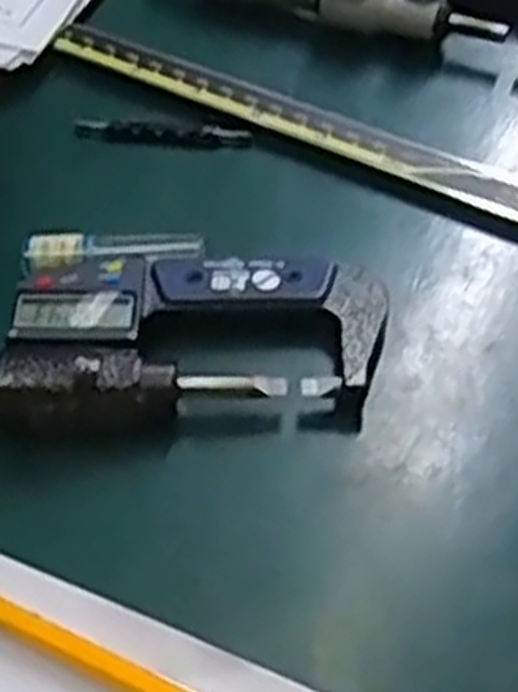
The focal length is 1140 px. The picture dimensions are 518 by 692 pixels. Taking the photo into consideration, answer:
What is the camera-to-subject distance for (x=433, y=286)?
355mm

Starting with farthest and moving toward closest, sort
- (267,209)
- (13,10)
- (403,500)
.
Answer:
(13,10)
(267,209)
(403,500)

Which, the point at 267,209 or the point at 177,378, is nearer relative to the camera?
the point at 177,378

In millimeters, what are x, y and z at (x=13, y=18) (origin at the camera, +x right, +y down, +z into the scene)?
(-91, -121, 424)

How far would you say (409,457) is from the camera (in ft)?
1.05

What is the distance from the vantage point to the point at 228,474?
0.32m

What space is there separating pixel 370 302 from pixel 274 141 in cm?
8.0

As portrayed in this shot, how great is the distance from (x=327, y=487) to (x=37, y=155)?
164 mm

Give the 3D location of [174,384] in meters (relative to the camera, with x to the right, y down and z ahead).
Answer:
(-0.024, 0.011, 0.319)

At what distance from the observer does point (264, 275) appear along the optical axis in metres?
0.34

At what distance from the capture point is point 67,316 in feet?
1.08

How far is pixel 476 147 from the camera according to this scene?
1.300 feet

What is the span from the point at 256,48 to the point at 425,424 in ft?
0.59

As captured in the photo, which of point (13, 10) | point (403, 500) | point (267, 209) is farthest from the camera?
point (13, 10)

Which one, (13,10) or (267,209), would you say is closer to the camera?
(267,209)

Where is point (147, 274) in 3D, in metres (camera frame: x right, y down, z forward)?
(-0.034, -0.022, 0.343)

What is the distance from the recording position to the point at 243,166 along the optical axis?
39.0 centimetres

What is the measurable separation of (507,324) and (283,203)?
0.09 meters

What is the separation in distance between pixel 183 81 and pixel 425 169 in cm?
9.3

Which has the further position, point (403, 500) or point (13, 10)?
point (13, 10)

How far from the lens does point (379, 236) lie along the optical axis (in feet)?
1.22

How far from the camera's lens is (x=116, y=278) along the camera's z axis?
338 millimetres

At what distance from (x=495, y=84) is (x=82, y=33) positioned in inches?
5.96
